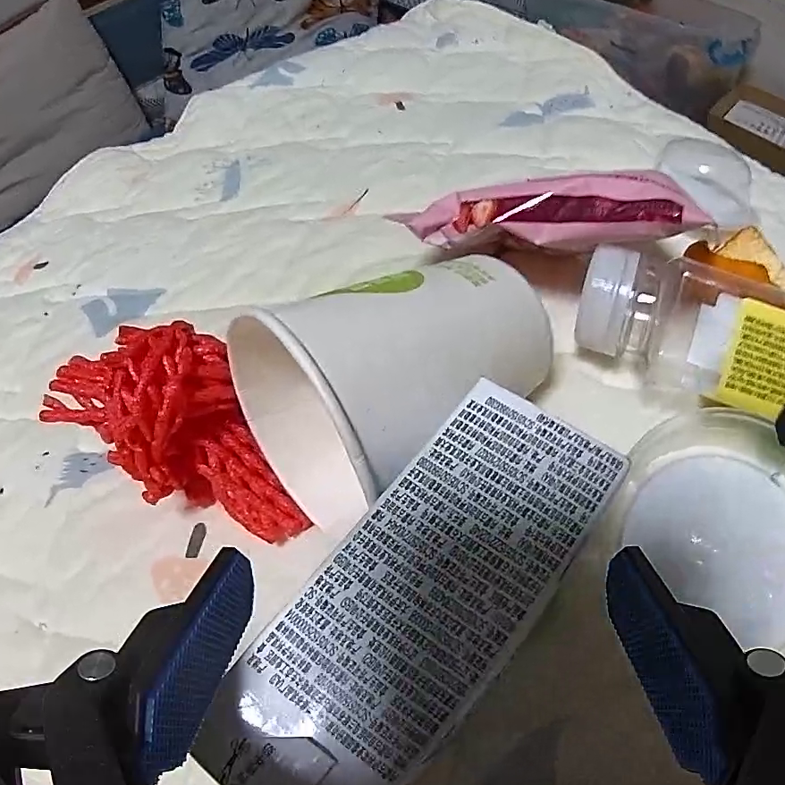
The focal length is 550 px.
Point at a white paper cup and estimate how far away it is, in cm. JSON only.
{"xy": [345, 381], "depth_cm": 12.4}
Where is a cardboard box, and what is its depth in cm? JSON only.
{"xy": [767, 127], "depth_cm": 79.9}
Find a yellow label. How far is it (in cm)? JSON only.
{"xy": [782, 357], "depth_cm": 15.0}
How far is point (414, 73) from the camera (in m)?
0.38
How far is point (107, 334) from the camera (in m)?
0.24
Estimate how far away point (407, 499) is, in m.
0.11
